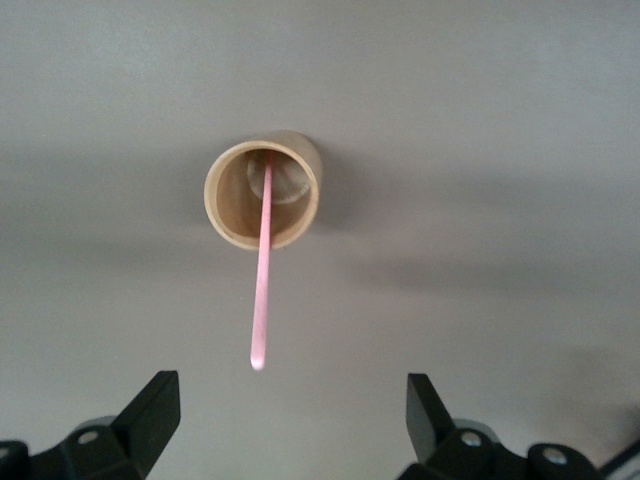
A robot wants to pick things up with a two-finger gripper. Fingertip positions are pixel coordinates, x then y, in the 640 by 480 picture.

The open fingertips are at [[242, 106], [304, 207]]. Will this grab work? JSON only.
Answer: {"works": false, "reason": "finger_hits_object"}

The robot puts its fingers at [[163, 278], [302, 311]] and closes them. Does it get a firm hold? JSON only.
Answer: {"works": false, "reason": "slips"}

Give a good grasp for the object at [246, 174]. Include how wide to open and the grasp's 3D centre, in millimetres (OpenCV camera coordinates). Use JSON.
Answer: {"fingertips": [[199, 192], [312, 235]], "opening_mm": 90, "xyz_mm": [-49, -21, 291]}

